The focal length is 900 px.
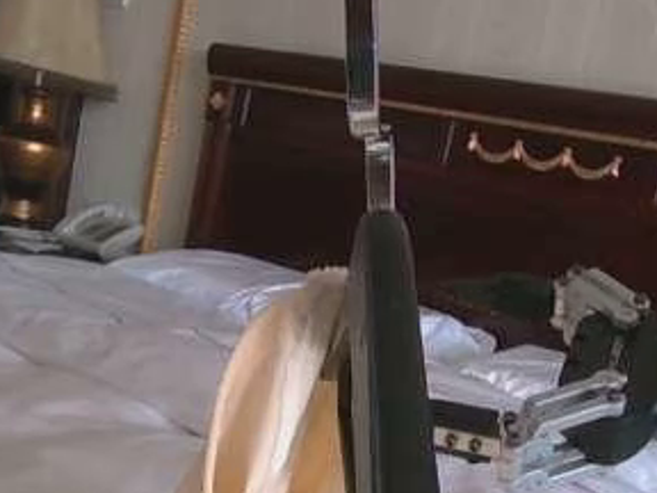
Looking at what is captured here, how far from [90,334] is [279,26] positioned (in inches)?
54.46

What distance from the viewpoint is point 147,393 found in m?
1.085

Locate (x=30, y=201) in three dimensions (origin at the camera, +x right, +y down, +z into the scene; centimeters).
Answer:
(-84.8, -12.1, 262.5)

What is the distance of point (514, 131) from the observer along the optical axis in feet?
6.424

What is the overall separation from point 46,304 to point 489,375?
2.308ft

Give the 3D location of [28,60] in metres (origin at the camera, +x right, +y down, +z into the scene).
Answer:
(-0.780, -0.477, 2.447)

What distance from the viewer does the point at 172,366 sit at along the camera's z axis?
1127 mm

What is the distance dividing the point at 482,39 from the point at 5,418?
58.66 inches

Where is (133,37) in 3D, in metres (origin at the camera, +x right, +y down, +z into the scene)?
(-0.564, -0.597, 2.733)

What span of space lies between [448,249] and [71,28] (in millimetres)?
1230

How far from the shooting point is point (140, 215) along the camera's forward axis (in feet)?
8.778

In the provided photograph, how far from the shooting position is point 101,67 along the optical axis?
2.604 m

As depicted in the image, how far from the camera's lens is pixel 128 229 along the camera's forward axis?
2.471 m

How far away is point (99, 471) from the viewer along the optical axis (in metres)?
0.829

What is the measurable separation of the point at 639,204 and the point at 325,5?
97.5 cm

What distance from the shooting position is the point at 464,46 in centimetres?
210.9

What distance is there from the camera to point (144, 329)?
4.039 ft

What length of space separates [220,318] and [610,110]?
35.11 inches
